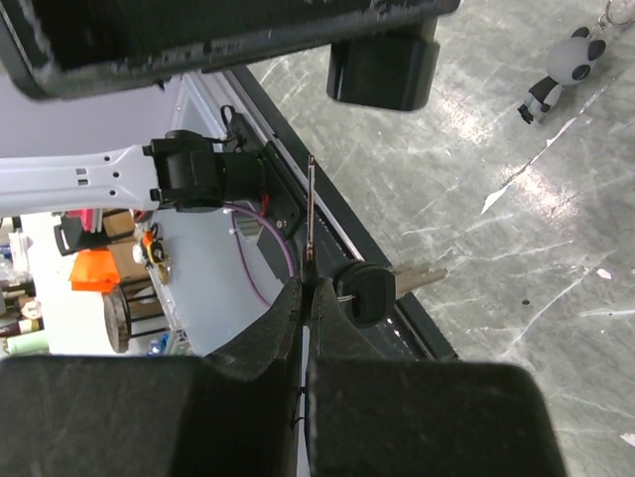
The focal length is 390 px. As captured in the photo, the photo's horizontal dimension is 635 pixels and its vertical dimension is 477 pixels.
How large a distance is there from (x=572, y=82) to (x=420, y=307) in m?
0.22

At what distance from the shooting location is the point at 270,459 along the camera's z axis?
0.215 ft

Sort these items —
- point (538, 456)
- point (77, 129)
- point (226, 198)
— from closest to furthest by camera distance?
1. point (538, 456)
2. point (226, 198)
3. point (77, 129)

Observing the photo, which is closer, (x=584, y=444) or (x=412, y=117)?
(x=584, y=444)

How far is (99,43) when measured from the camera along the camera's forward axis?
0.07m

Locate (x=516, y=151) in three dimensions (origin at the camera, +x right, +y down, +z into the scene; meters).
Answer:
(0.138, -0.061, 0.278)

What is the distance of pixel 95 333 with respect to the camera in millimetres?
2183

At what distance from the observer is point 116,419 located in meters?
0.03

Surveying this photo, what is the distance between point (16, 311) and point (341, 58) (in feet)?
8.97

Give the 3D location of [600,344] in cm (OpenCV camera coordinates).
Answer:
(18.1, 7.1, 25.3)

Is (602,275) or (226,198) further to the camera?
(226,198)

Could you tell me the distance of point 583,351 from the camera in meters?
0.26

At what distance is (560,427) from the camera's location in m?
0.28

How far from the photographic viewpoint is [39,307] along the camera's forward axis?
86.09 inches

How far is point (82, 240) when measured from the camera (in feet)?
5.54

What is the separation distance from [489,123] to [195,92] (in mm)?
516

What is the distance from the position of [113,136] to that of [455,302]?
65.4cm
